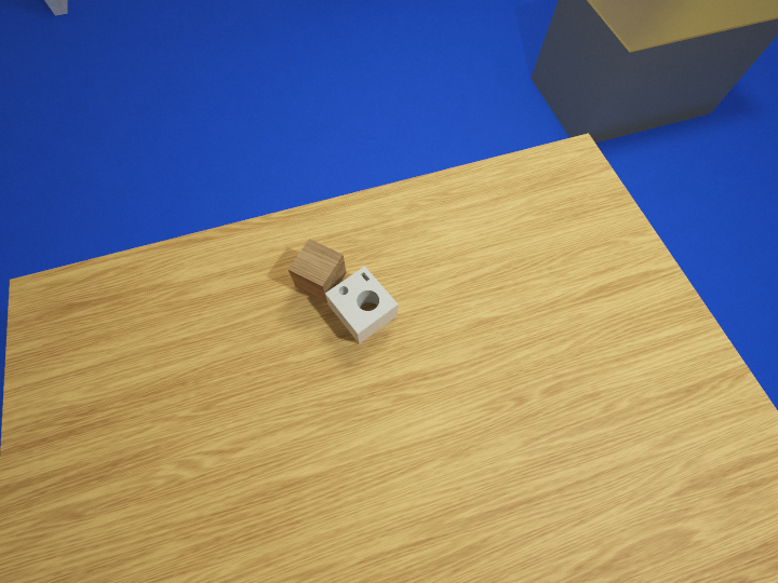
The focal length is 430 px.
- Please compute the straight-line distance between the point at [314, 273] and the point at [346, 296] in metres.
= 0.044
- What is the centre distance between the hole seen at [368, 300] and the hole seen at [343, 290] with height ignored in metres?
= 0.031
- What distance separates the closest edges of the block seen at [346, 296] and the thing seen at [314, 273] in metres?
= 0.004
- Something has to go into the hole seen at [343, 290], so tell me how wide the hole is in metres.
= 0.011
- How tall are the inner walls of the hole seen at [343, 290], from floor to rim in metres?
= 0.009
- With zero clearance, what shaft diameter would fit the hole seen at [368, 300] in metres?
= 0.026
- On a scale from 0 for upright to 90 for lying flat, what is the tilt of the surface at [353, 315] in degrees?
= 89
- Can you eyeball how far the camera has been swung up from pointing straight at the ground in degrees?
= 25
